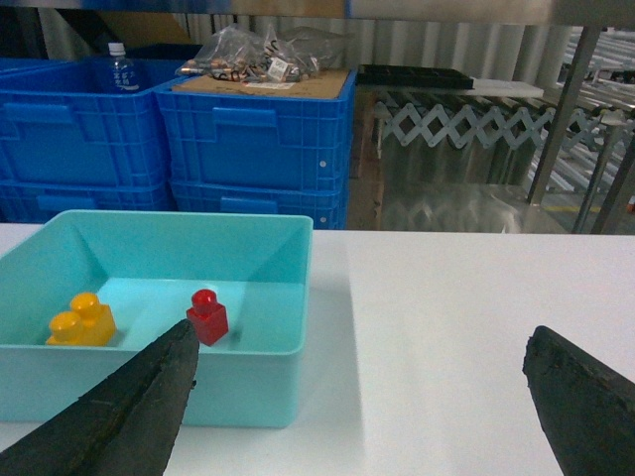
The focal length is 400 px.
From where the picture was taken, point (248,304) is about 49.1 centimetres away.
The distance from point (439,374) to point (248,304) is 23.4 centimetres.
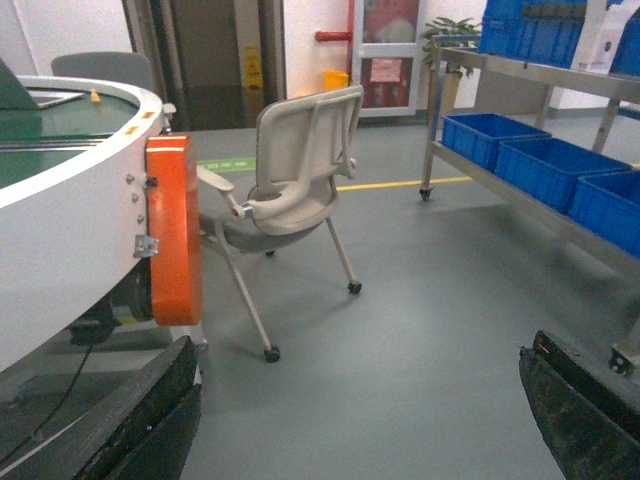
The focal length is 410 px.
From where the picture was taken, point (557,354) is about 9.1 centimetres away.
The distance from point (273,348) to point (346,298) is 43.1 centimetres.
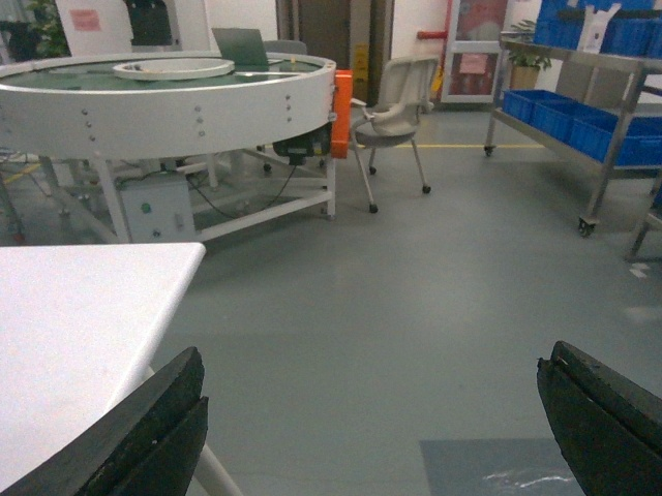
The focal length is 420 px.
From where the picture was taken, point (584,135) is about 234.2 centimetres away.
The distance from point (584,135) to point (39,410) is 269.0 centimetres.
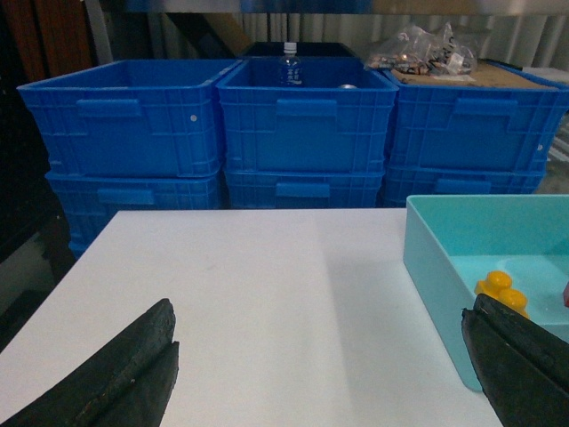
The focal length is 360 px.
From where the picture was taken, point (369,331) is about 41.2 centimetres away.
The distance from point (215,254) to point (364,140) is 33.1 centimetres.
